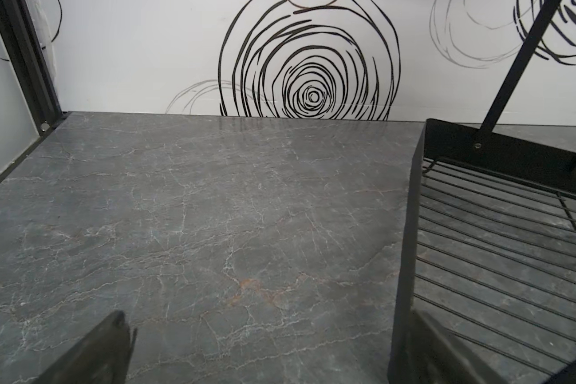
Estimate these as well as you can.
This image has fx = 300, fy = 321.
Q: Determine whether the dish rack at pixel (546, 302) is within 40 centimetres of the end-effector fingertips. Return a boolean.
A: True
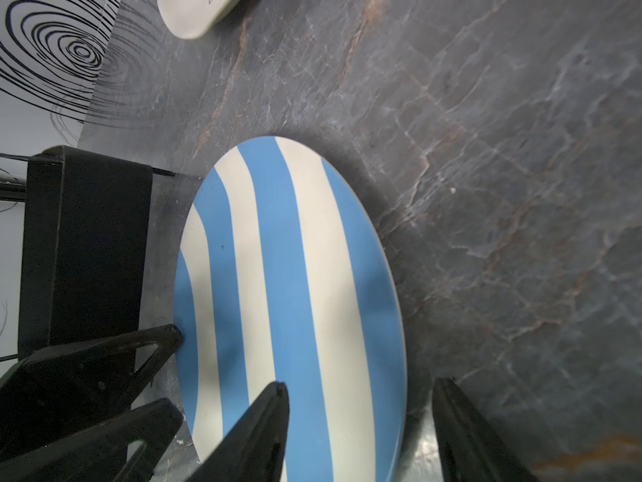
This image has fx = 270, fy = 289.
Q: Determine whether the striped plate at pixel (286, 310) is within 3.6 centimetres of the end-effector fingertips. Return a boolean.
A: False
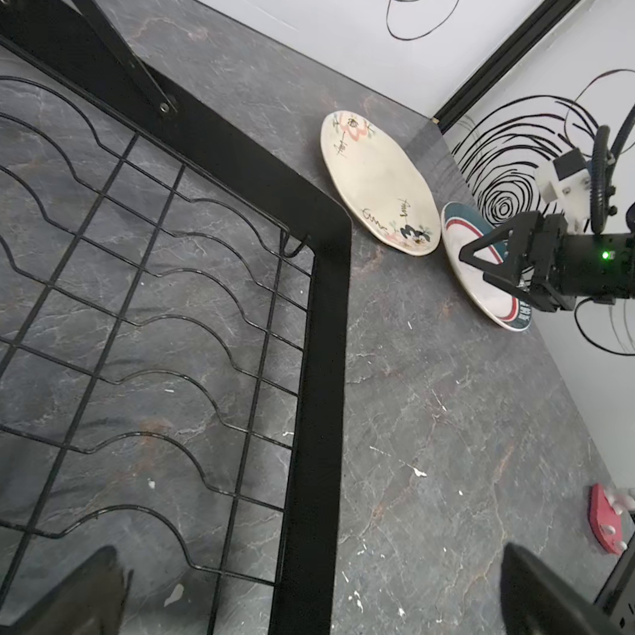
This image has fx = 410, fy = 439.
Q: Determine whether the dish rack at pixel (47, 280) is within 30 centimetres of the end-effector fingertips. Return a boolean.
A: True
